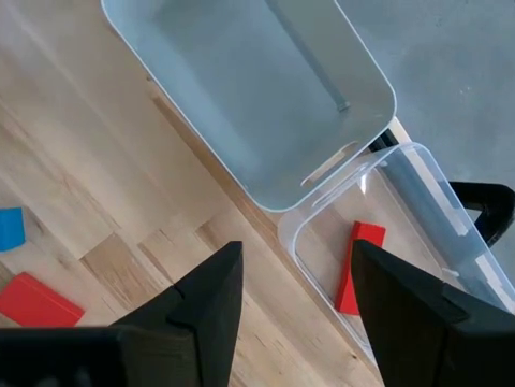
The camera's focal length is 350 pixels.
To line the gripper up with the red block seen at (x=29, y=302) along the image's horizontal axis, should it move left or right?
Left
Avoiding the red block seen at (x=29, y=302): gripper up or down in frame?
Up
